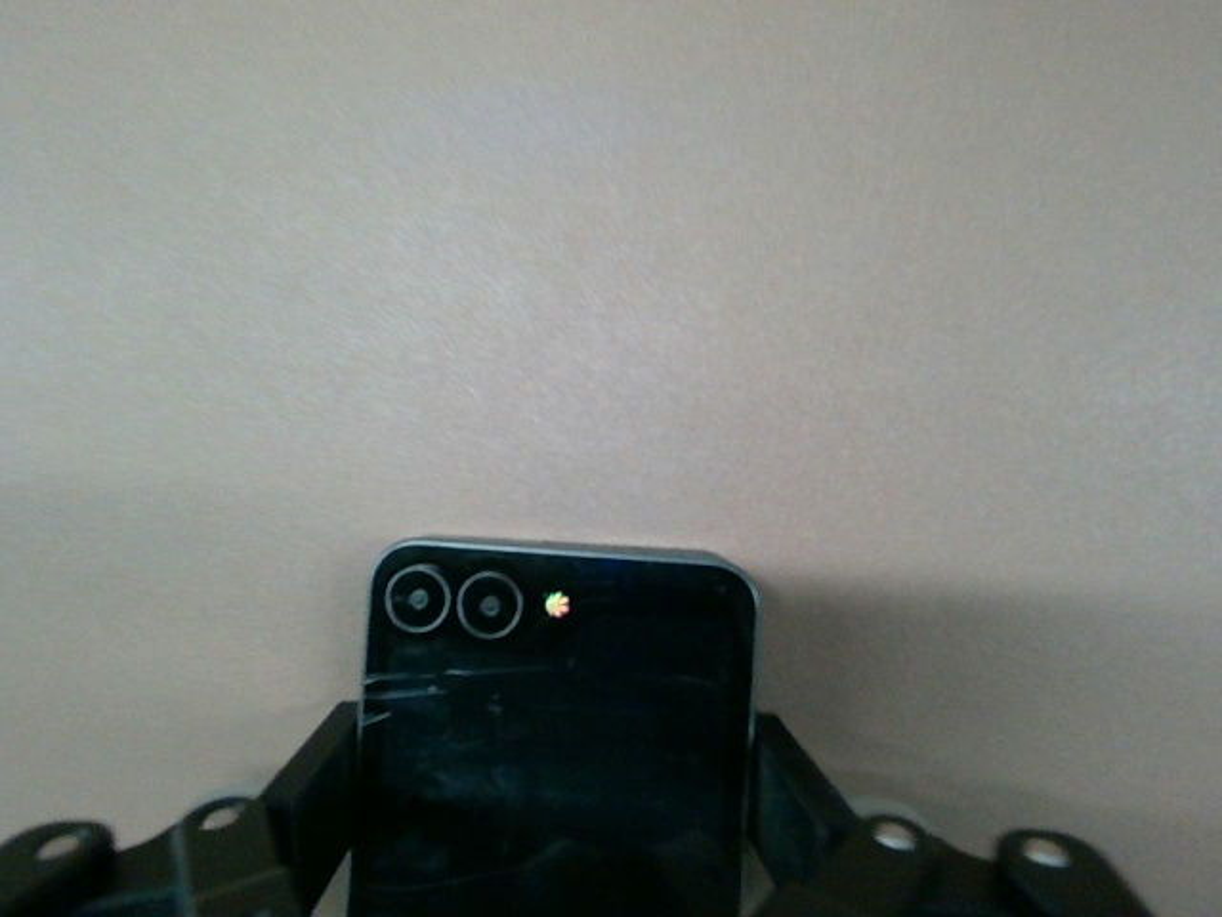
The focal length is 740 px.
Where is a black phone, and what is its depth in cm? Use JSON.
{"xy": [558, 692], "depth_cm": 13.5}
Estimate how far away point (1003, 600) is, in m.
0.143
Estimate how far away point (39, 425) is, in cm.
15.6
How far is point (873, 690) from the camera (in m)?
0.144
